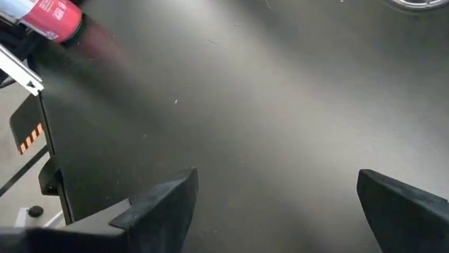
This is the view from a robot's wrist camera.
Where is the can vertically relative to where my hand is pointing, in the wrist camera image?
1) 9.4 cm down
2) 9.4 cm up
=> 2
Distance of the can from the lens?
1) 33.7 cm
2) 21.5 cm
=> 1
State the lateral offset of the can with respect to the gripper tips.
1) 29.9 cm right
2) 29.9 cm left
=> 2
